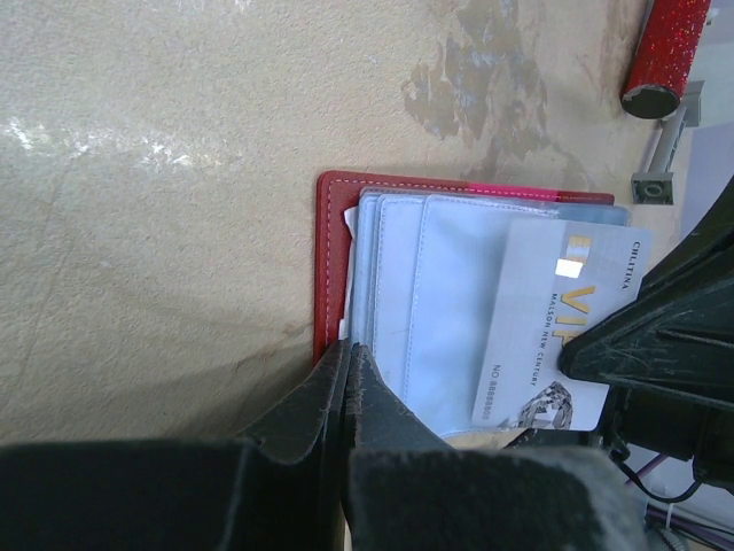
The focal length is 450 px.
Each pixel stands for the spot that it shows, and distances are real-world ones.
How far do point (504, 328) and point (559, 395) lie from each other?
0.039 metres

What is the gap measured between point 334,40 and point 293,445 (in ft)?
0.386

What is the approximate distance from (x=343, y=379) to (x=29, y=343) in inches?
2.61

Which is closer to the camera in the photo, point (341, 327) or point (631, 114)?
point (341, 327)

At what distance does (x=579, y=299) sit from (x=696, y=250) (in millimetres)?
50

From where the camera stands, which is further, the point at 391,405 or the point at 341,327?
the point at 341,327

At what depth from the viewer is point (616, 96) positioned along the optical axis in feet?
1.091

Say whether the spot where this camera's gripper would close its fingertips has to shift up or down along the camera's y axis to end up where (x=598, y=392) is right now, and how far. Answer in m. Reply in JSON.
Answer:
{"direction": "down", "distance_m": 0.021}

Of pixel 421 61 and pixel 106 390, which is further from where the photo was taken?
pixel 421 61

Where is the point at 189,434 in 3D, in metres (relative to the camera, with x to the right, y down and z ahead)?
(-0.049, 0.041, 0.117)

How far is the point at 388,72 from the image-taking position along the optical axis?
153 mm

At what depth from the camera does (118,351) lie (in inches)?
4.00

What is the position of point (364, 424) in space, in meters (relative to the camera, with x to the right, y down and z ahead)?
(-0.002, 0.026, 0.081)

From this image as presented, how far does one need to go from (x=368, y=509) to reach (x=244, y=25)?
0.394 feet

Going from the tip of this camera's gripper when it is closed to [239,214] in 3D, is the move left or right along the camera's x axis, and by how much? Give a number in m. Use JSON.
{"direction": "left", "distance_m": 0.028}

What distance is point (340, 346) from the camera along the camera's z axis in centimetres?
13.8

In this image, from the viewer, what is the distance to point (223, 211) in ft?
0.379

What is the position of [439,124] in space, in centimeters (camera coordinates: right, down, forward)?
(2.6, -6.2, 17.8)

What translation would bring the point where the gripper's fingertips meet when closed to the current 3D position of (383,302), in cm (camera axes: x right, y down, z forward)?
(1.1, -1.7, 0.1)

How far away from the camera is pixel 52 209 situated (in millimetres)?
89

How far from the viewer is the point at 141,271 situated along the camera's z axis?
10.3 centimetres

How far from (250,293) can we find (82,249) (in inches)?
1.69

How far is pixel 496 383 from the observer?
17.1 centimetres

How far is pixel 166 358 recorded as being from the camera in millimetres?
110

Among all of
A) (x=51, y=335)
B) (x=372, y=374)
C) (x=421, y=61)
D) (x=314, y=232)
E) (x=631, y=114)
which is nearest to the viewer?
(x=51, y=335)

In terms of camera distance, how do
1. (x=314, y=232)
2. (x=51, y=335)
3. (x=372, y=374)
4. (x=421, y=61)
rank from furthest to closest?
(x=421, y=61)
(x=314, y=232)
(x=372, y=374)
(x=51, y=335)

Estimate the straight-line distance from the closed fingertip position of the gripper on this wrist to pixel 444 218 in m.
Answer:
0.055
